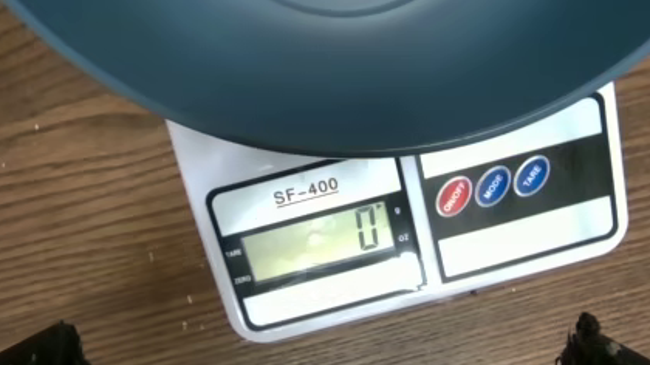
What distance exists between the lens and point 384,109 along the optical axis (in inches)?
4.44

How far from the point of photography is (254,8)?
0.150 meters

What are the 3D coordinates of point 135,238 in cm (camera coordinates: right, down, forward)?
(-7.4, 2.2, 19.7)

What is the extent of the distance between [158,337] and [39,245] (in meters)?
0.059

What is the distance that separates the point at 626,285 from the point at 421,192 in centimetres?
10.0

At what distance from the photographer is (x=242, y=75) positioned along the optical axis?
0.126 metres

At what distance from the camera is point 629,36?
94 millimetres

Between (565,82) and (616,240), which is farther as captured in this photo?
(616,240)

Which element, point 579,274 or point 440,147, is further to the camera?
point 579,274

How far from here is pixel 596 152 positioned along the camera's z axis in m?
0.176

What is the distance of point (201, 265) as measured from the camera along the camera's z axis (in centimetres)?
19.8

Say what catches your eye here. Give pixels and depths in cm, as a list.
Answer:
- small white square scale [517, 229]: 18.2 cm

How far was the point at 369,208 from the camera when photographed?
0.177 m

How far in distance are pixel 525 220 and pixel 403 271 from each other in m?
0.048

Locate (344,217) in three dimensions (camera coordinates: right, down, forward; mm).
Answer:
(7, 12, 178)

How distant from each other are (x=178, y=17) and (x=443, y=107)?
7.4 cm

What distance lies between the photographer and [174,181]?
19.4 centimetres

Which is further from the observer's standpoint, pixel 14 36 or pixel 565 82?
pixel 14 36
